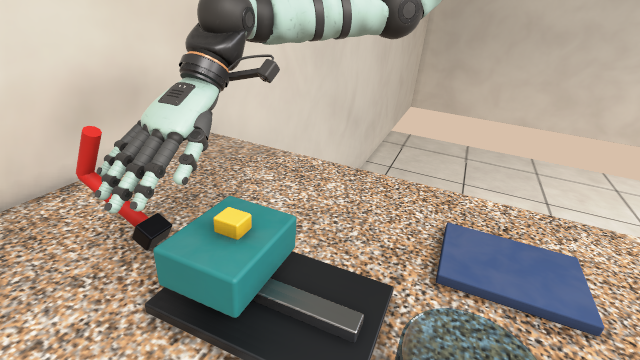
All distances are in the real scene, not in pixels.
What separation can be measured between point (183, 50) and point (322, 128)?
3.492 ft

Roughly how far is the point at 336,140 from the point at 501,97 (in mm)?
3310

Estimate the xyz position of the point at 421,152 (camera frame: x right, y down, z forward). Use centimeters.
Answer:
(98.3, -26.6, 334.4)

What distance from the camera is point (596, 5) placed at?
3727 mm

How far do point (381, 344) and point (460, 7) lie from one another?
15.604 feet

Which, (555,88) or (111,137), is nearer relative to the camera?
(111,137)

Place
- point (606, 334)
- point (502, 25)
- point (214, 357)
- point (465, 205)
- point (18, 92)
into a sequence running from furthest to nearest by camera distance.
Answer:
point (502, 25)
point (465, 205)
point (18, 92)
point (606, 334)
point (214, 357)

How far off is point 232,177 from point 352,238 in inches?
12.00

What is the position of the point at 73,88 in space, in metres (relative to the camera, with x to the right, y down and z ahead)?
(-0.441, -0.164, 0.618)

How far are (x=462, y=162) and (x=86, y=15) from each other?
3118 millimetres

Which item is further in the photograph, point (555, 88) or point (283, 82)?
point (555, 88)

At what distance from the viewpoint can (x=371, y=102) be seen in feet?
8.858

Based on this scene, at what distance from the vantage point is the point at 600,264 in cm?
56.3

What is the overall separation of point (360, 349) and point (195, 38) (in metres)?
0.427

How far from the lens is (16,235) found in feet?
1.683

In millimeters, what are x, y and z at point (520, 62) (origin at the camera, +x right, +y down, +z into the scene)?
(2437, -1428, 4199)

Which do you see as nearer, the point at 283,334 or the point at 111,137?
the point at 283,334

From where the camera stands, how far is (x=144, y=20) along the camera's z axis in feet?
2.345

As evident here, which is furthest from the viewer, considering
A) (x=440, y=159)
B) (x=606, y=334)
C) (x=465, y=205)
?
(x=440, y=159)

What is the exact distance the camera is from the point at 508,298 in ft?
1.497

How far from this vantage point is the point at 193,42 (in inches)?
17.52

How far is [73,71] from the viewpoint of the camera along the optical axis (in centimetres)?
61.1

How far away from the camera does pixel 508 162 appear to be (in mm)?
3291
